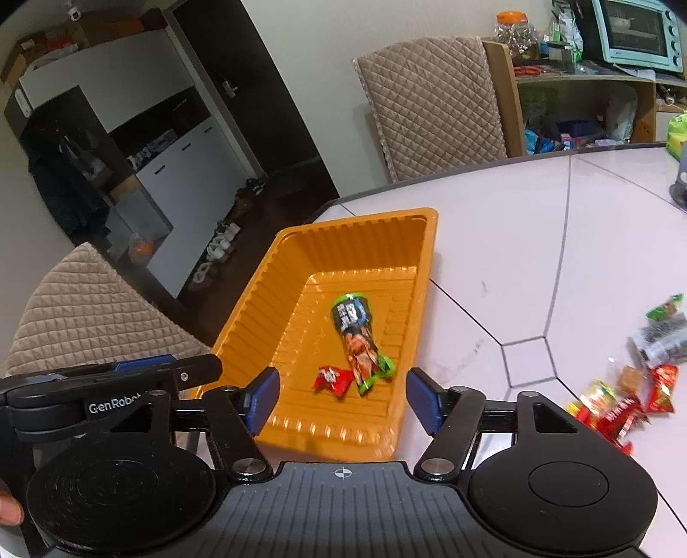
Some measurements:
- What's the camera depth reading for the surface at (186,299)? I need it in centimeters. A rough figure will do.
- 206 centimetres
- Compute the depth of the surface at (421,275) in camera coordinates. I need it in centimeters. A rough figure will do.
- 28 centimetres
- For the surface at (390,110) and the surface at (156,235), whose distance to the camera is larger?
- The surface at (156,235)
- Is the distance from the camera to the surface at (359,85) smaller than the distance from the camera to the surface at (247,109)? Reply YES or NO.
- YES
